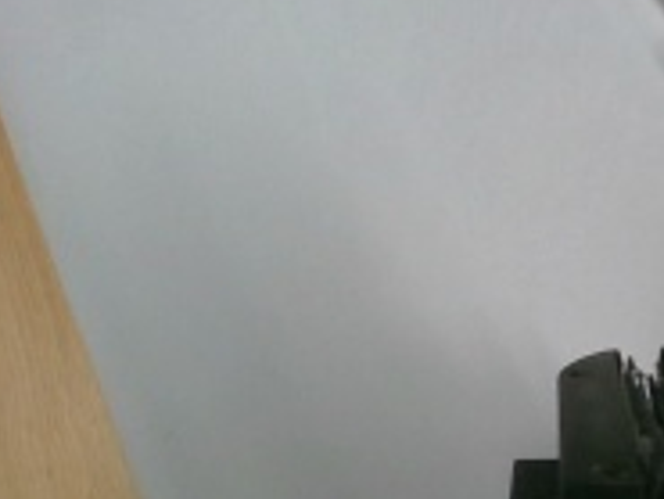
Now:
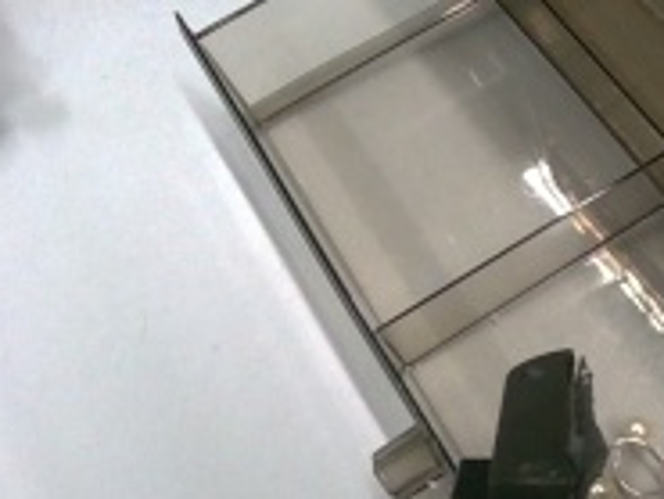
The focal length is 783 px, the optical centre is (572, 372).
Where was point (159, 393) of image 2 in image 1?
[475, 2]
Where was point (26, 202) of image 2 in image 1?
out of view
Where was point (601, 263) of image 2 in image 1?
out of view
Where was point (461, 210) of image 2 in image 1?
out of view
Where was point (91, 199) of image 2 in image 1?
out of view
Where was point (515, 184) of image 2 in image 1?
out of view
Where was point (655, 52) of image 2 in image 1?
out of view
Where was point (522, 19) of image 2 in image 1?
out of view
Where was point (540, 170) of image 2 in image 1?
out of view
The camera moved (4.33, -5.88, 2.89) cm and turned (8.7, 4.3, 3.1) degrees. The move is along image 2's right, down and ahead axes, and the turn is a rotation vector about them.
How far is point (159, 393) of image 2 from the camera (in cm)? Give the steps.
Match in image 1: (475, 2)
Lens distortion: small
With the camera's turn undone = (475, 2) rotated by (-8.7, -4.3, -3.1) degrees = (406, 142)
Shift in y = 142 - 393 = -251 px
Pixels from centre = 142 - 372 = -230 px
Depth = (focal length * move down - pixels from centre * move ahead) / shift = (783 * (-5.88) - (-230) * 2.89) / (-251) = (-4604.04 - (-664.7)) / (-251) = -3939.34 / (-251) = 15.7 cm
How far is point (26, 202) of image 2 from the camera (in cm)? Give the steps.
Match in image 1: out of view, so can't triangulate
Estimated depth: about 17.5 cm
